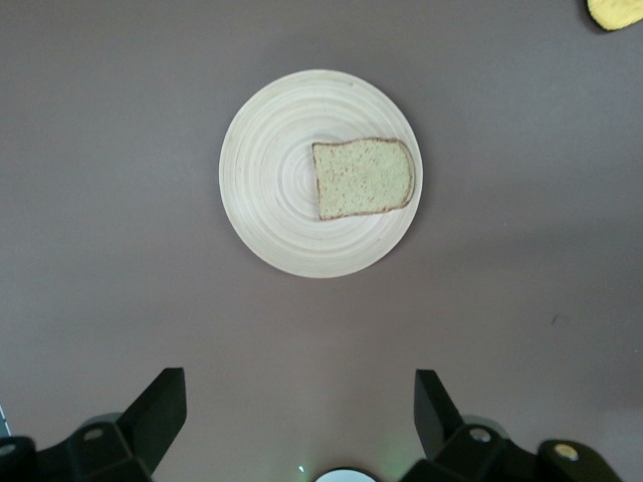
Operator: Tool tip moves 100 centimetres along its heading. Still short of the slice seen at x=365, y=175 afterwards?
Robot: No.
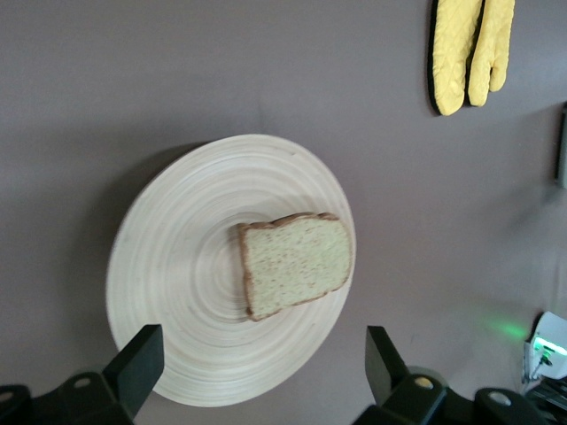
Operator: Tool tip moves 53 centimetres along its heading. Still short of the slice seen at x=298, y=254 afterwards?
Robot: No.
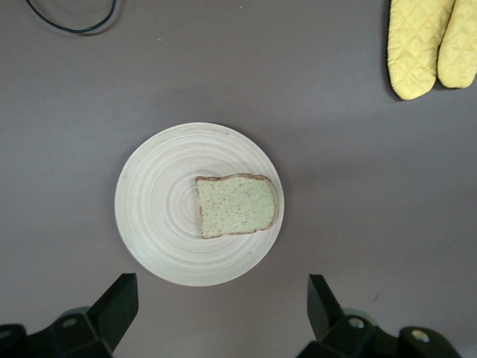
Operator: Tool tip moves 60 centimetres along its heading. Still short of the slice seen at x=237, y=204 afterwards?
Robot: No.
